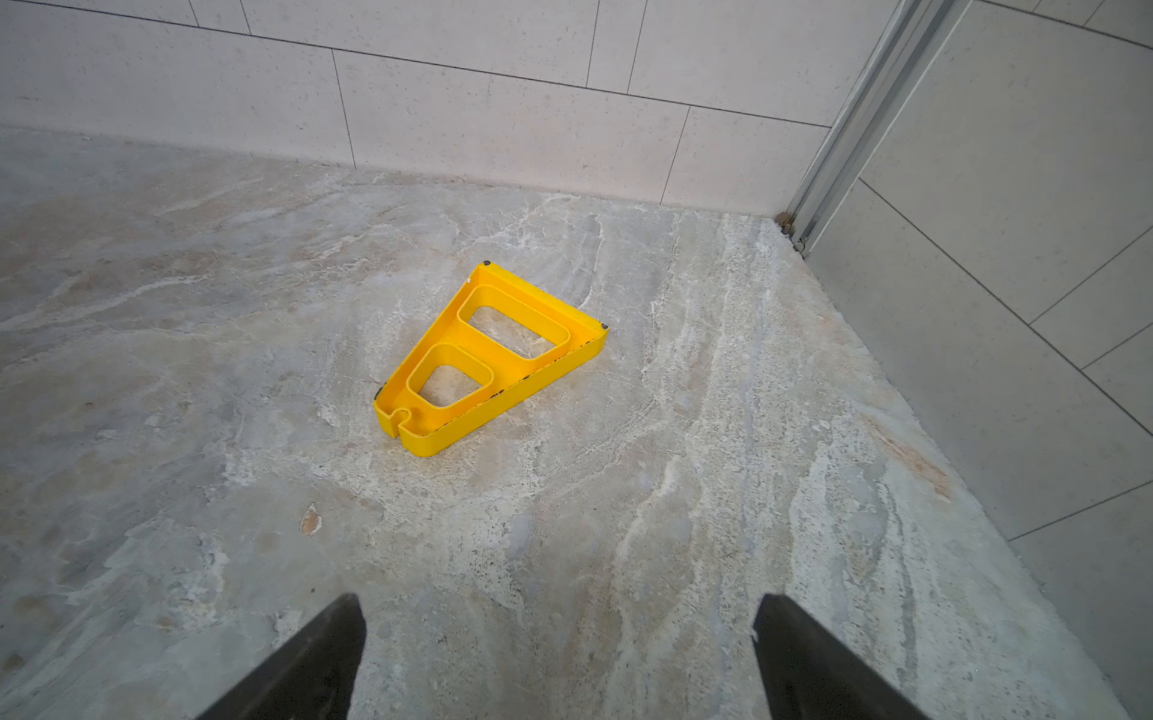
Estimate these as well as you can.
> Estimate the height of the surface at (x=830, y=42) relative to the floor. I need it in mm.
139 mm
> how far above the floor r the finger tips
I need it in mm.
75 mm
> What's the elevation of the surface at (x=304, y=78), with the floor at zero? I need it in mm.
57 mm
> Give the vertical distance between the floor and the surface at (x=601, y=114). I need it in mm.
61 mm
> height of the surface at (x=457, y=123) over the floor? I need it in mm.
39 mm
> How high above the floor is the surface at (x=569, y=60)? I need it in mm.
97 mm
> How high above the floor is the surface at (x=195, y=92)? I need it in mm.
37 mm
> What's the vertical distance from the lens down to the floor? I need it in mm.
179 mm
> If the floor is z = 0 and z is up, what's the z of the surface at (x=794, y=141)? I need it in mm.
66 mm
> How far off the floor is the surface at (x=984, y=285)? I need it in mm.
67 mm
